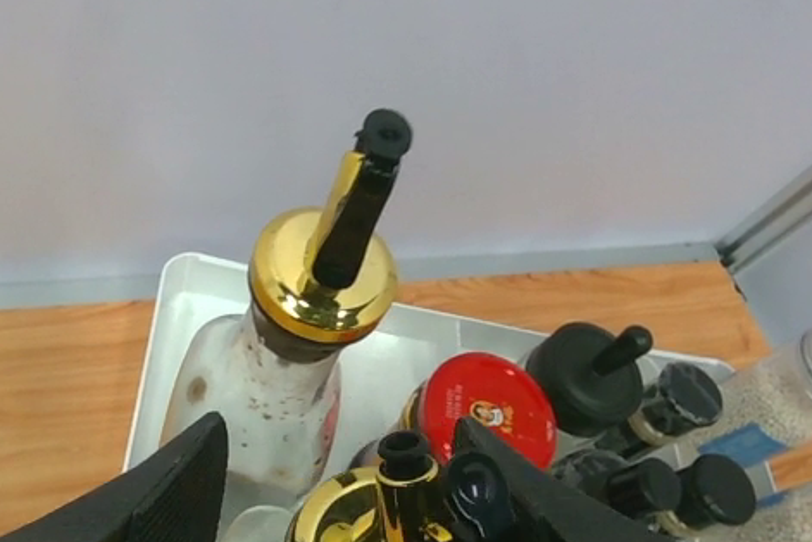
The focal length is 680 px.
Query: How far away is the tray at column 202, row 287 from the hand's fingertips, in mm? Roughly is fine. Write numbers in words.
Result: three hundred six millimetres
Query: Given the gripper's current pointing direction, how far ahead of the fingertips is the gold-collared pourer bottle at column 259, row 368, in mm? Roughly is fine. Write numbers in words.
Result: thirty-three millimetres
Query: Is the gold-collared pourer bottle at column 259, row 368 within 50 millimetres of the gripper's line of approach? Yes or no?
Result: yes
